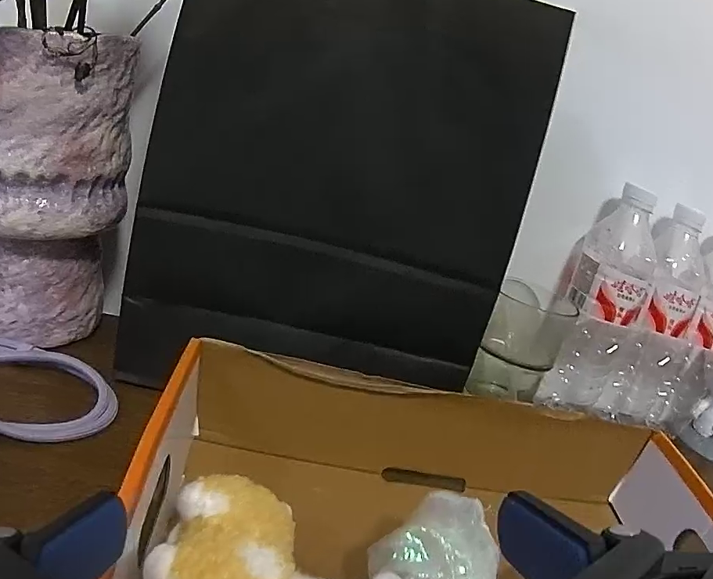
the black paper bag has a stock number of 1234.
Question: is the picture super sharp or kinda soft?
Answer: it's kinda soft and a bit grainy, though things are still easy to make out.

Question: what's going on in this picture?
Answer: an open cardboard box with a fluffy yellow and white toy and a shiny translucent item inside sits in front of a black paper bag, with a textured vase, a coiled cable, a glass and some plastic bottles around it.

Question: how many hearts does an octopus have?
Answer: three

Question: From the camera's point of view, which is nearer: the vase at pixel (43, 179) or point (424, 514)?
Answer: Point (424, 514).

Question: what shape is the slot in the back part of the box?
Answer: it's a long, narrow slot with rounded ends.

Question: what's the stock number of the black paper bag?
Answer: 1234

Question: Tell me: point (149, 191) or point (353, 578), which is nearer the camera?
Answer: Point (353, 578) is nearer.

